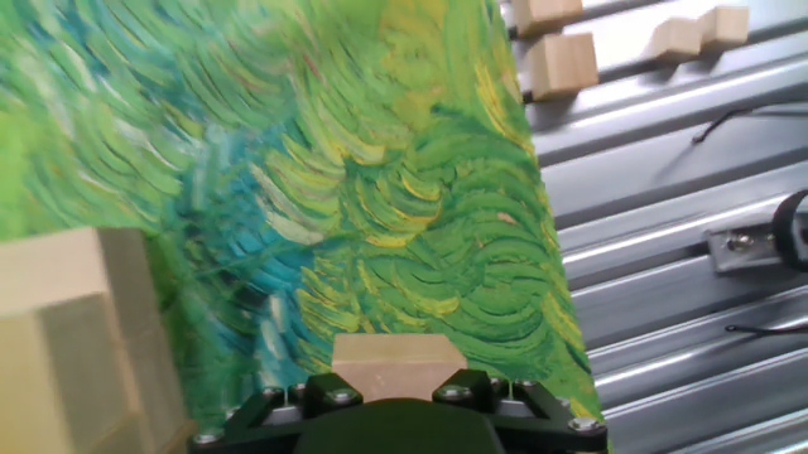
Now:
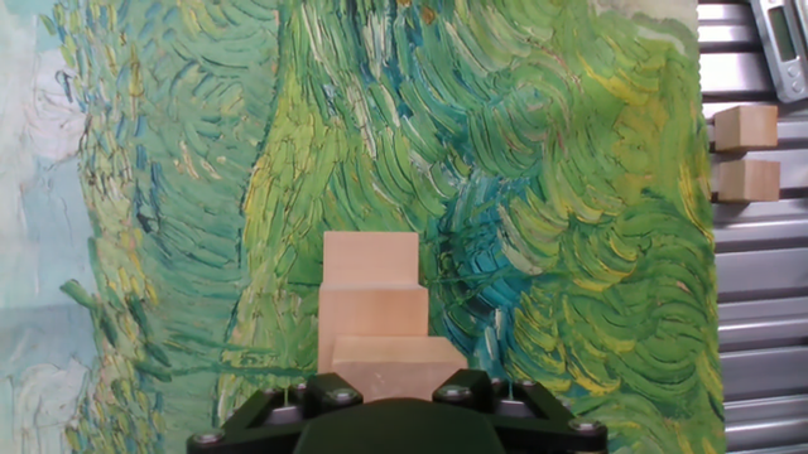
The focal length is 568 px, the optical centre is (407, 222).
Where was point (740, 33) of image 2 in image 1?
out of view
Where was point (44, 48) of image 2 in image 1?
out of view
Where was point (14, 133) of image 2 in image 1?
out of view
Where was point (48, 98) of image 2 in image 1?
out of view
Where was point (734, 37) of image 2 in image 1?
out of view
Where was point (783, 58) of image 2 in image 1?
out of view
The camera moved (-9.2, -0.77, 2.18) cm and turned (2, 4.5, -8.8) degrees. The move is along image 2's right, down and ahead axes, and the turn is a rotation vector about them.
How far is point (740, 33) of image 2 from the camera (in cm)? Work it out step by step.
Match in image 1: out of view, so can't triangulate
Depth ≈ 46.0 cm
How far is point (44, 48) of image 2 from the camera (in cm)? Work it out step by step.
Match in image 1: out of view, so can't triangulate
Depth ≈ 39.2 cm
